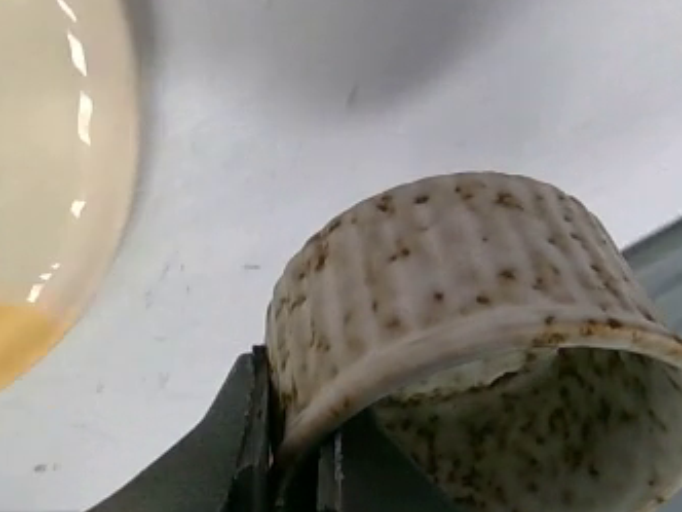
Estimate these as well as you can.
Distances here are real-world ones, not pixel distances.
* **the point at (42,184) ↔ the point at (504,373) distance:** 11.7 cm
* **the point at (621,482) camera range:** 14.0 cm
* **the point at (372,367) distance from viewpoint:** 10.2 cm
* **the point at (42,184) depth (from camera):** 19.4 cm
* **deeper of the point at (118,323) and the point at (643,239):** the point at (643,239)
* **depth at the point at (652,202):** 27.2 cm
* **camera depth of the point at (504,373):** 15.8 cm
